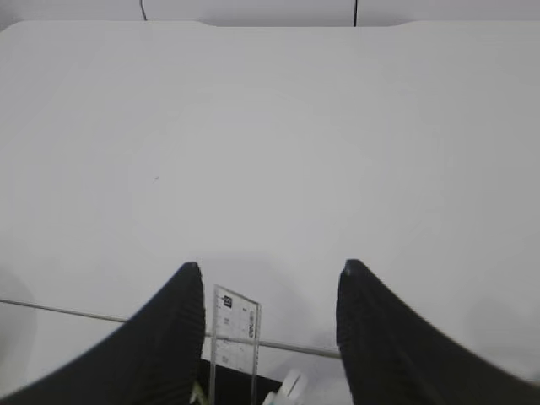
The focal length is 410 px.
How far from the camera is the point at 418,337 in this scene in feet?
0.257

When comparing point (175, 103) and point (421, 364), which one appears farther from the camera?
point (175, 103)

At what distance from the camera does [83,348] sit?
326 mm

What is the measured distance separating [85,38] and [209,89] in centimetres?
34.0

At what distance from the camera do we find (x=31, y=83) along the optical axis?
2.182ft

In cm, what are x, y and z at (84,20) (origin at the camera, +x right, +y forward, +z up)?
(-37.6, 84.1, 33.3)

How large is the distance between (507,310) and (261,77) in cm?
43.7

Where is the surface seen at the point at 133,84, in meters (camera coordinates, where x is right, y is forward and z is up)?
(-0.208, 0.629, 0.153)

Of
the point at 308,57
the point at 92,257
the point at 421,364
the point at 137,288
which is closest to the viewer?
the point at 421,364

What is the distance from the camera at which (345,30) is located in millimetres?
700

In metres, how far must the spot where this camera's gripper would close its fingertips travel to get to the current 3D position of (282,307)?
0.225

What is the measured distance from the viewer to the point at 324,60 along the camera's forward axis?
632 mm

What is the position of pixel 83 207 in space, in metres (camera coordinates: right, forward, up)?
(-0.200, 0.443, -0.022)

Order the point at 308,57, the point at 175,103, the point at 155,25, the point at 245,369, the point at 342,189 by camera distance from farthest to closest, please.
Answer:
the point at 155,25, the point at 308,57, the point at 175,103, the point at 342,189, the point at 245,369

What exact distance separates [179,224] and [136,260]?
5.3 centimetres

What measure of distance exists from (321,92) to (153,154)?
239mm

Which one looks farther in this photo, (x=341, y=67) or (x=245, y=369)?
(x=341, y=67)

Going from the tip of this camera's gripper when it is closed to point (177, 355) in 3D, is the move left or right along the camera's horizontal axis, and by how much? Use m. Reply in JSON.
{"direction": "left", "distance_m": 0.019}

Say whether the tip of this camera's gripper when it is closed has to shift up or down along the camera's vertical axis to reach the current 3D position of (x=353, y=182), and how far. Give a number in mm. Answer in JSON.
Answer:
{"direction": "up", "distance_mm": 29}

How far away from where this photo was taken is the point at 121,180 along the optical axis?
469 mm

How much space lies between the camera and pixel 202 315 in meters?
0.114

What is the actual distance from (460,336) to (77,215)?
1.221 feet

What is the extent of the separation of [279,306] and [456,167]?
0.241 meters

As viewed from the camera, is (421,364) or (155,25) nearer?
(421,364)

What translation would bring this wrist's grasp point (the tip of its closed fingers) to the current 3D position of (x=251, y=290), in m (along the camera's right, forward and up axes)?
(-0.016, 0.227, -0.063)

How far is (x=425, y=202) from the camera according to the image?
40.2cm

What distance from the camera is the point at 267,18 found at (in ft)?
2.490
